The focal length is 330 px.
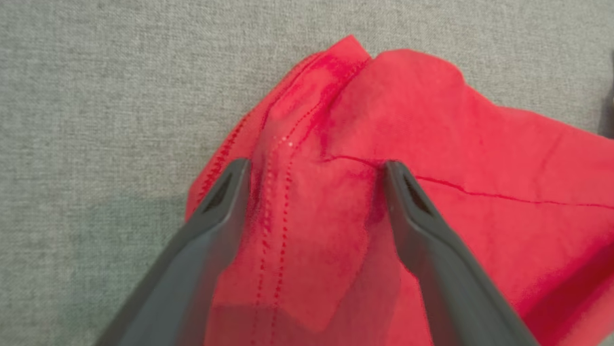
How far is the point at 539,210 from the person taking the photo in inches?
5.23

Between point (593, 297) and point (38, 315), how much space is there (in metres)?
0.201

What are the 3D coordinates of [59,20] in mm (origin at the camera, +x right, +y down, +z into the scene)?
(-87, -53, 110)

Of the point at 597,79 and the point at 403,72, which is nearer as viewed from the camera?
the point at 403,72

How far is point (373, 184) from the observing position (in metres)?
0.106

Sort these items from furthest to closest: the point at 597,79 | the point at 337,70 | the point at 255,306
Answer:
the point at 597,79 > the point at 337,70 > the point at 255,306

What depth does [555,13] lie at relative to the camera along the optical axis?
0.198 m

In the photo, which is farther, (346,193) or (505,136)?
(505,136)

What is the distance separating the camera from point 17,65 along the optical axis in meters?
0.104

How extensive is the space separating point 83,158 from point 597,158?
20.5cm

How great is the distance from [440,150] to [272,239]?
64 millimetres

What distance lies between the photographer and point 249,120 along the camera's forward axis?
0.117 m

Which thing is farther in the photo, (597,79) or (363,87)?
(597,79)

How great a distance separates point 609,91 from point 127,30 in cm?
27.7

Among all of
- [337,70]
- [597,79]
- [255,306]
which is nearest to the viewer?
[255,306]

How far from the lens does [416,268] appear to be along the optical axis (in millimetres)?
80

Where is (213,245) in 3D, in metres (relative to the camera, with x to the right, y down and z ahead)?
(-0.021, 0.016, 0.075)

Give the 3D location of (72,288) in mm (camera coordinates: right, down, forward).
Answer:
(-76, 37, 107)

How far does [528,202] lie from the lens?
0.431 ft

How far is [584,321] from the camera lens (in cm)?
12.8

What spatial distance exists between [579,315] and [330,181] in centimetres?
11.5

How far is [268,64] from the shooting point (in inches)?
5.22

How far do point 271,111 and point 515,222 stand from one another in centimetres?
10.2
